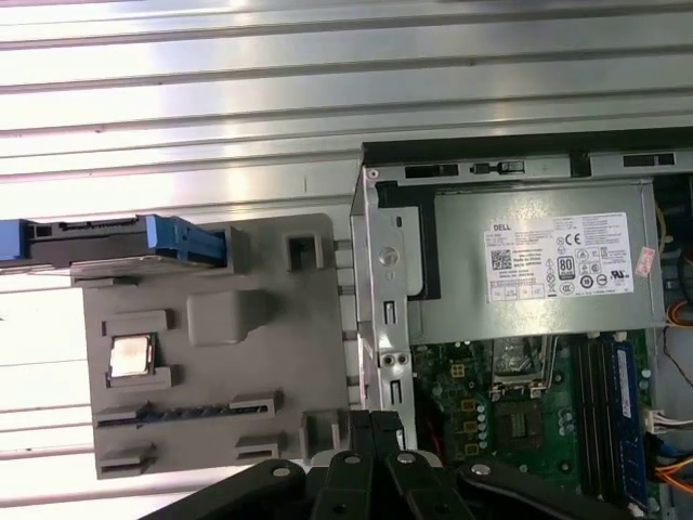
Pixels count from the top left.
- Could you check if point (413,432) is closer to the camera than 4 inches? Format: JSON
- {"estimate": false}
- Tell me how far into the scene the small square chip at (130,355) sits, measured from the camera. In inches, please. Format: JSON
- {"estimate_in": 13.9}
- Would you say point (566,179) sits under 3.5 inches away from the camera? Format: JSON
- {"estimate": false}
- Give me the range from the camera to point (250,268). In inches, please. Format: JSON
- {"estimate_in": 14.5}
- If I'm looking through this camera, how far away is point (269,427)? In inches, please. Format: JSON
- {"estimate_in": 14.3}
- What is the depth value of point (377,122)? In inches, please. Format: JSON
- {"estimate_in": 15.1}
